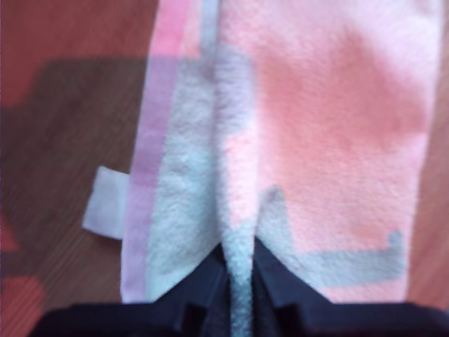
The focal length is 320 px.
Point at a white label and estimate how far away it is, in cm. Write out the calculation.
Pixel: (106, 203)
Edges: (100, 234), (118, 171)
Apparent size = √((118 − 100)² + (234 − 171)²) = 66 px
Physical size ≈ 3.0 cm
Depth = focal length × physical size ÷ apparent size = 320 × 3.0 ÷ 66 = 14.5 cm
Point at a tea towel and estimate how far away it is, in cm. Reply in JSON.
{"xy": [330, 119], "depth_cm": 15.6}
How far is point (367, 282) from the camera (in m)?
0.16
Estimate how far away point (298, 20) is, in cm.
15.2
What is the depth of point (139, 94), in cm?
15.4
